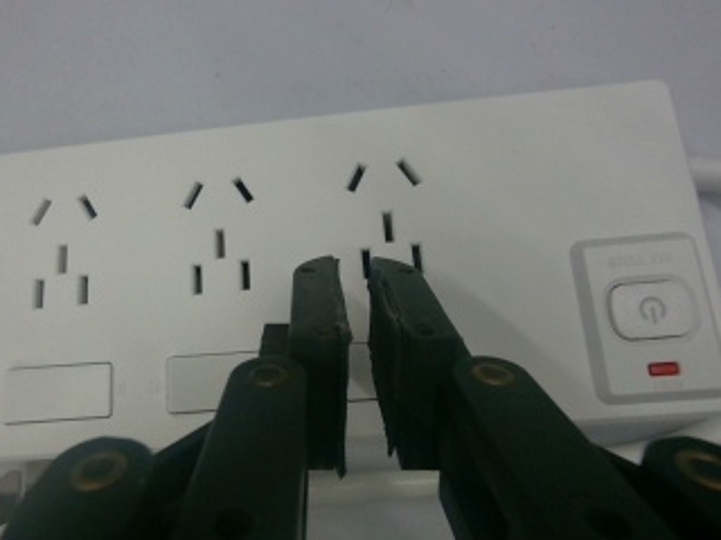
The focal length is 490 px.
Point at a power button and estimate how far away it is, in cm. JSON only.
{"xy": [654, 313], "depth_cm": 11.3}
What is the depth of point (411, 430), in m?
0.08
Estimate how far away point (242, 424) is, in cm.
6.2
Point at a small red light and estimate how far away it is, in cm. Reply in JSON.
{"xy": [661, 367], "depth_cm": 11.1}
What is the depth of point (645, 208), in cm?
11.9
